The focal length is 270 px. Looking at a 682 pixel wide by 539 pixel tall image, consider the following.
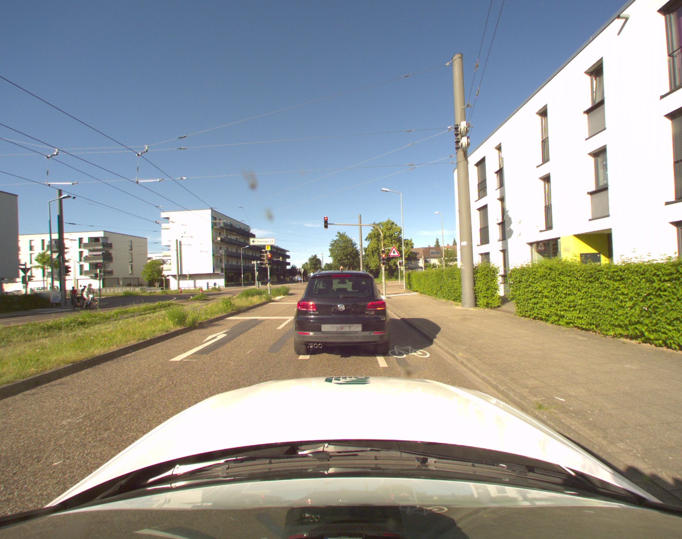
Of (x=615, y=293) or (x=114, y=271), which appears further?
(x=114, y=271)

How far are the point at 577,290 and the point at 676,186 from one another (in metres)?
4.58

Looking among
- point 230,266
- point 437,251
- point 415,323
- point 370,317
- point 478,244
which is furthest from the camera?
point 437,251

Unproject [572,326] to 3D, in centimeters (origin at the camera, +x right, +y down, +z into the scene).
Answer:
(563, 136, 658)

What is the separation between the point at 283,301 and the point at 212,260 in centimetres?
4686

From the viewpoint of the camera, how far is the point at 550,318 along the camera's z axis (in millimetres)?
7003

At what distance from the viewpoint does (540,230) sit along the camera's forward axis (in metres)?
11.9

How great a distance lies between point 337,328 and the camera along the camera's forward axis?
15.3ft

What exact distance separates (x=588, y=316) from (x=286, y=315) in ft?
29.4

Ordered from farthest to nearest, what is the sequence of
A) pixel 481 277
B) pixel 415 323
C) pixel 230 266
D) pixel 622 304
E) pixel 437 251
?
pixel 437 251 → pixel 230 266 → pixel 481 277 → pixel 415 323 → pixel 622 304

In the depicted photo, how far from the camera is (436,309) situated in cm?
1051

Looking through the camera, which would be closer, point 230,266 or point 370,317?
point 370,317

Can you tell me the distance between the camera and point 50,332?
8.81 metres

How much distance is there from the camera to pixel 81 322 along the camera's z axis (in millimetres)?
10145

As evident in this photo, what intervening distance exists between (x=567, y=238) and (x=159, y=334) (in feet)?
46.3

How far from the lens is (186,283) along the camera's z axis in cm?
5911

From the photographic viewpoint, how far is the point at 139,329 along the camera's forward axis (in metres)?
7.13

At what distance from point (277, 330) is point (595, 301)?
754 cm

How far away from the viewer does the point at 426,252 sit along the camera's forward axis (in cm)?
7324

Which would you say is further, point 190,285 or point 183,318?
point 190,285

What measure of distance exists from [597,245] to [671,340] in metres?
7.50

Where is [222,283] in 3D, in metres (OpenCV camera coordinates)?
(-25.20, 2.90, 58.65)

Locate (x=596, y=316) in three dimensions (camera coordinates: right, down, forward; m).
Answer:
(5.38, 0.97, 5.70)
